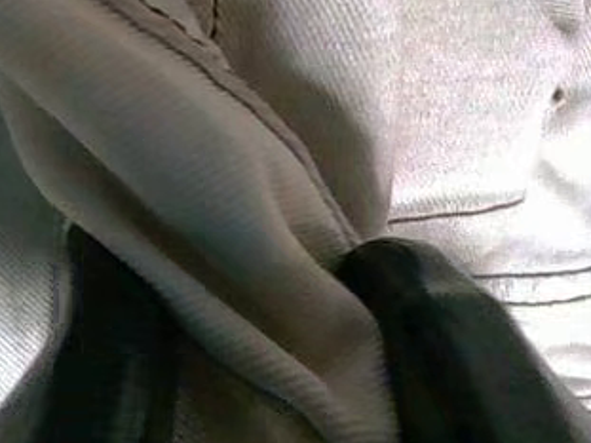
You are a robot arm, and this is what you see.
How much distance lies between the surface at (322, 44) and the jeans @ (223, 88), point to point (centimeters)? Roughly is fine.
About 2 cm.
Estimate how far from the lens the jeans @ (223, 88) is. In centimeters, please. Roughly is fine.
Close to 8 cm.
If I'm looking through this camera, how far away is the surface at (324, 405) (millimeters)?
Somewhere near 71 mm.
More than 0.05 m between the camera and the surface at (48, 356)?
Yes.
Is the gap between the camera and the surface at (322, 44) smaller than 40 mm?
No.
